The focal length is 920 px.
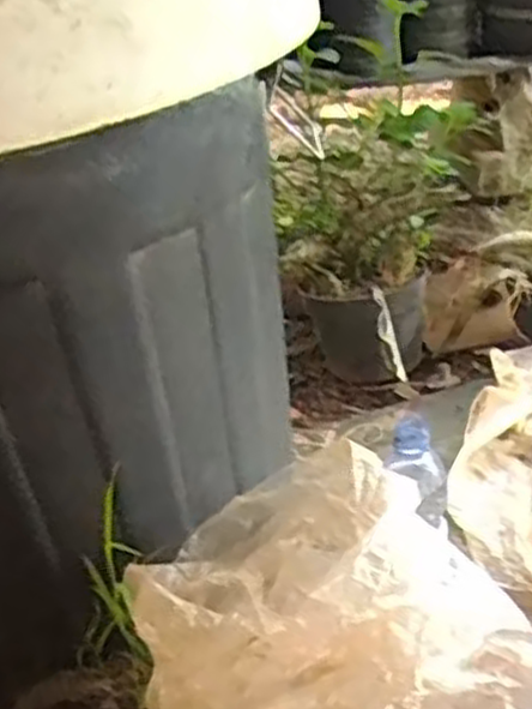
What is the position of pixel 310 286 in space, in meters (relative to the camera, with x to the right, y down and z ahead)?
(0.066, -0.094, 1.298)

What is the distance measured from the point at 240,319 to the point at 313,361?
24.79 inches

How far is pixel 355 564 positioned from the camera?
0.558m

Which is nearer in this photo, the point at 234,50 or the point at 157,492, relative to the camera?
the point at 234,50

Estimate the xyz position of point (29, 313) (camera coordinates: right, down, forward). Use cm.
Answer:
(-15.2, -2.5, 63.1)

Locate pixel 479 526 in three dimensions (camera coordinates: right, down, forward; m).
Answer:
(0.237, 0.191, 0.985)

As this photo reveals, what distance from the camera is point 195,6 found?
54.4 centimetres

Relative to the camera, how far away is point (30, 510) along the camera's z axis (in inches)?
27.45

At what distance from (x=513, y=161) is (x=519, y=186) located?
4.6cm

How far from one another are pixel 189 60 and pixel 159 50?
2.1 cm

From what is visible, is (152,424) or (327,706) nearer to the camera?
(327,706)

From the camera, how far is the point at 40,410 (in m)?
0.668

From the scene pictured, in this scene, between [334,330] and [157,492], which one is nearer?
[157,492]

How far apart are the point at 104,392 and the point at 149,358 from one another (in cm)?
4.0

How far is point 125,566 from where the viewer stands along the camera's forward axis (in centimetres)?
63.4

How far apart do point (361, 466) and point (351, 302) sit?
612 millimetres

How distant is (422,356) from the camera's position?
1352 mm

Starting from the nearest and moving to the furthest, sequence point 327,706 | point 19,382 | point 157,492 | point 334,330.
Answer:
1. point 327,706
2. point 19,382
3. point 157,492
4. point 334,330

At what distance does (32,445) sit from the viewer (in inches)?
26.69

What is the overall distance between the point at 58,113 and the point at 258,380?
0.349 m

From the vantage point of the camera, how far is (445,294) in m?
1.443

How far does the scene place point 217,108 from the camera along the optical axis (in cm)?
66.2

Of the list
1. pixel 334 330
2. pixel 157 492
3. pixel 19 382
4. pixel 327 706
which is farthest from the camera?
pixel 334 330
